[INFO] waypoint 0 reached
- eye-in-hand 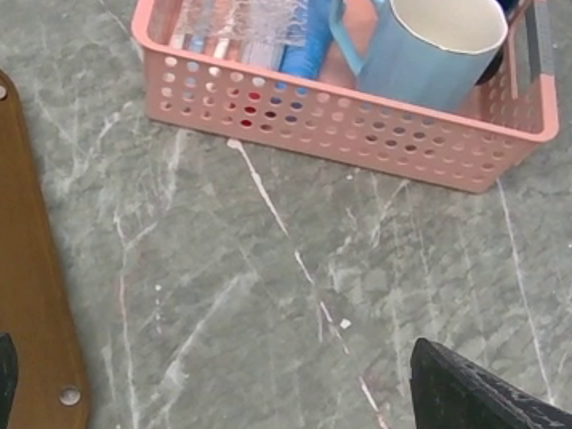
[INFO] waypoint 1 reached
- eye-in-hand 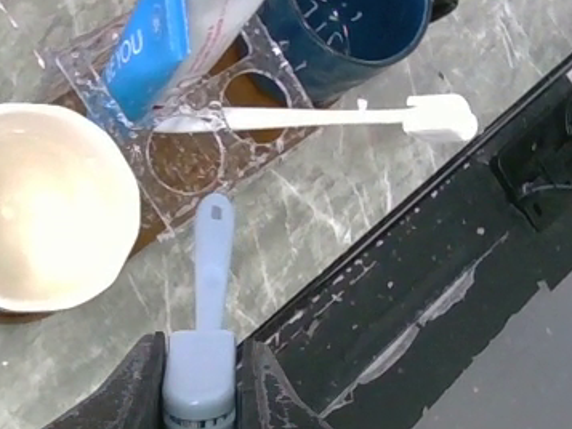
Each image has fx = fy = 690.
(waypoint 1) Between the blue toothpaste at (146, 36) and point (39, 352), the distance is 7.8 in.
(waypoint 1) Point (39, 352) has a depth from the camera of 15.1 in.
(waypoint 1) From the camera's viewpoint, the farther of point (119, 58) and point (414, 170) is point (414, 170).
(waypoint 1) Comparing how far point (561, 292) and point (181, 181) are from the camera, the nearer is point (181, 181).
